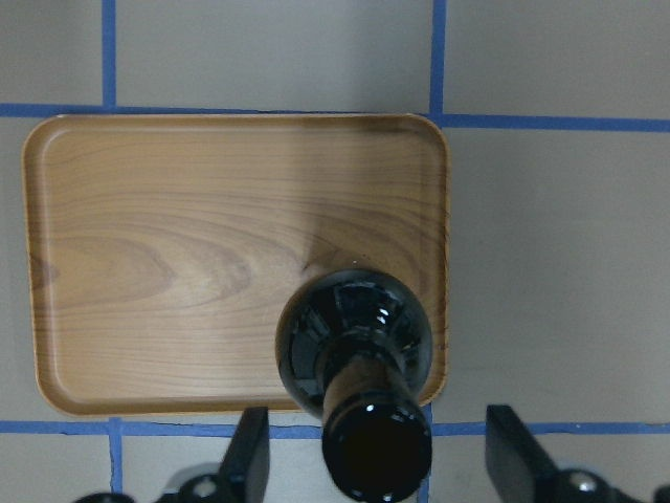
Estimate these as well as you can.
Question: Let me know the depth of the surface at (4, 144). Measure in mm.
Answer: 354 millimeters

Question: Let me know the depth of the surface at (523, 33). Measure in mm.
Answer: 362 millimeters

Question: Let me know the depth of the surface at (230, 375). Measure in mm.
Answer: 373 millimeters

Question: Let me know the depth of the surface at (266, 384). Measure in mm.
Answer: 375 millimeters

